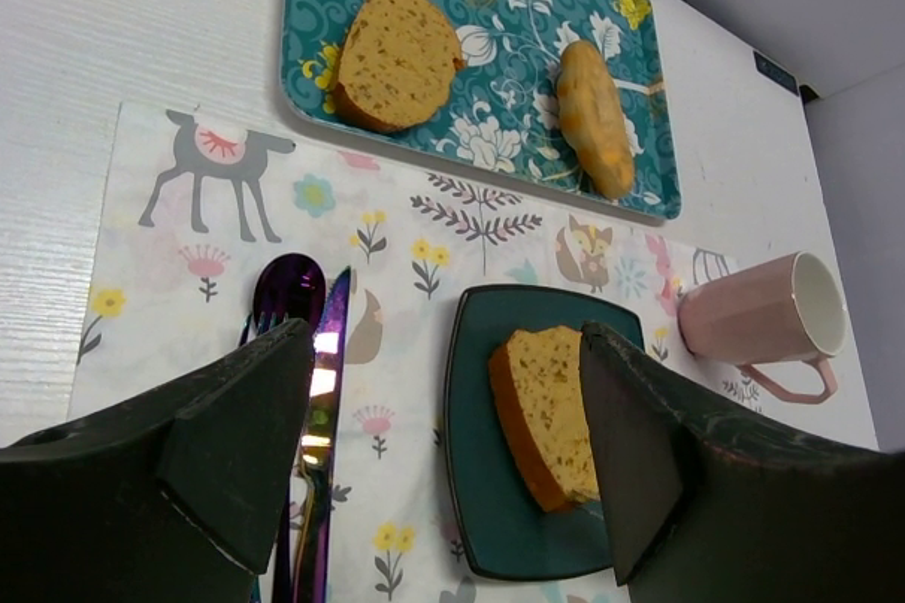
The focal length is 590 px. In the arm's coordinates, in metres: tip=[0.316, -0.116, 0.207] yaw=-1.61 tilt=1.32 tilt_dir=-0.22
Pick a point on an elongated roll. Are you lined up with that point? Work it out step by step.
Elongated roll: at (595, 115)
Where the gripper would land if lowered vertically: (234, 413)
Gap right in the image ≈ 0.224 m
Gap up in the image ≈ 0.243 m
Image right, in the arm's axes = (cos(yaw), sin(yaw)) = (cos(-1.61), sin(-1.61)) = (-0.039, -0.999)
Image up, in the arm's axes = (-sin(yaw), cos(yaw)) = (0.999, -0.039)
Move = gap right · image right + gap up · image up = 0.224 · (-0.039, -0.999) + 0.243 · (0.999, -0.039) = (0.234, -0.233) m
Target = tip + move = (0.316, -0.116) + (0.234, -0.233) = (0.550, -0.349) m
Length of the move = √(0.234² + (-0.233)²) = 0.330 m
Lined up (within 0.02 m)? 0.330 ≥ 0.02, so no
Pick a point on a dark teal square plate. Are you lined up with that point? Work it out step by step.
Dark teal square plate: at (484, 500)
Where the gripper would land if lowered vertically: (234, 413)
Gap right in the image ≈ 0.144 m
Gap up in the image ≈ -0.040 m
Image right, in the arm's axes = (cos(yaw), sin(yaw)) = (cos(-1.61), sin(-1.61)) = (-0.039, -0.999)
Image up, in the arm's axes = (-sin(yaw), cos(yaw)) = (0.999, -0.039)
Move = gap right · image right + gap up · image up = 0.144 · (-0.039, -0.999) + (-0.040) · (0.999, -0.039) = (-0.046, -0.142) m
Target = tip + move = (0.316, -0.116) + (-0.046, -0.142) = (0.270, -0.258) m
Length of the move = √((-0.046)² + (-0.142)²) = 0.149 m
Lined up (within 0.02 m)? 0.149 ≥ 0.02, so no
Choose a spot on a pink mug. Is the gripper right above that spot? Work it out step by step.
Pink mug: at (760, 311)
Where the gripper would land if lowered vertically: (234, 413)
Gap right in the image ≈ 0.353 m
Gap up in the image ≈ 0.097 m
Image right, in the arm's axes = (cos(yaw), sin(yaw)) = (cos(-1.61), sin(-1.61)) = (-0.039, -0.999)
Image up, in the arm's axes = (-sin(yaw), cos(yaw)) = (0.999, -0.039)
Move = gap right · image right + gap up · image up = 0.353 · (-0.039, -0.999) + 0.097 · (0.999, -0.039) = (0.083, -0.356) m
Target = tip + move = (0.316, -0.116) + (0.083, -0.356) = (0.399, -0.472) m
Length of the move = √(0.083² + (-0.356)²) = 0.366 m
Lined up (within 0.02 m)? 0.366 ≥ 0.02, so no
